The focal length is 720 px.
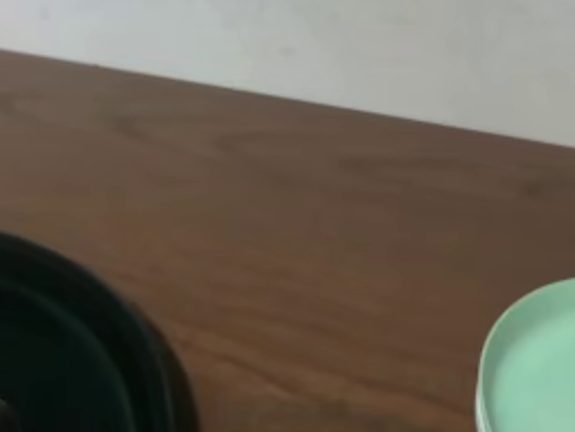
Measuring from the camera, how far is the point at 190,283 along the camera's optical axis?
1.353 feet

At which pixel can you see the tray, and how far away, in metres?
(120, 393), 0.328 metres

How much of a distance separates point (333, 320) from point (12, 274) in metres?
0.171

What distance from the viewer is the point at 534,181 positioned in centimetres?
52.5

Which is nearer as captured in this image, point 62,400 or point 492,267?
point 62,400

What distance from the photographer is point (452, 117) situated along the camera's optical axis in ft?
1.974

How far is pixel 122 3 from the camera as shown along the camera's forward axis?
65.0cm

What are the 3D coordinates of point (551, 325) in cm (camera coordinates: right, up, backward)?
(13.1, -5.4, -34.3)

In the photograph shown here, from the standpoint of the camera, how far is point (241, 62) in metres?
0.640

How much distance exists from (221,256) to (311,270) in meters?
0.055

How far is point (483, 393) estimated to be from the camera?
29.8cm

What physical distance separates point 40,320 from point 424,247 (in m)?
0.224

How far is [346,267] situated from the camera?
0.427 meters

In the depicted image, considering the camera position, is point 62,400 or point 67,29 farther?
point 67,29

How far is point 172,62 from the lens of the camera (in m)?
0.663

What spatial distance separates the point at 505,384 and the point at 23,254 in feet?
0.846

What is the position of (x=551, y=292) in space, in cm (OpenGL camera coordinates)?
(13.3, -3.8, -34.6)

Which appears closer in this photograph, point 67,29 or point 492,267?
point 492,267
